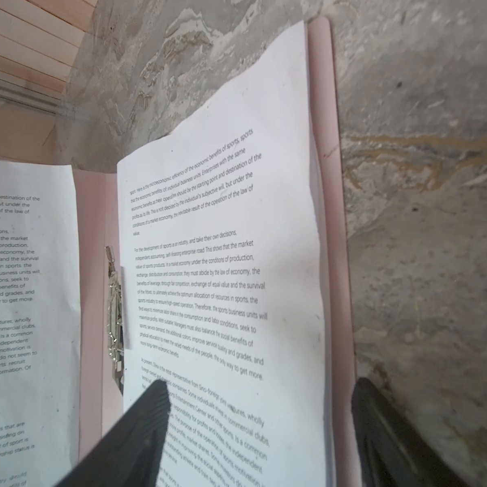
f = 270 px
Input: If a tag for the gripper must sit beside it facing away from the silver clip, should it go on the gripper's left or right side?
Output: right
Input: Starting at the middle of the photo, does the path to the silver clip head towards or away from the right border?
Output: away from
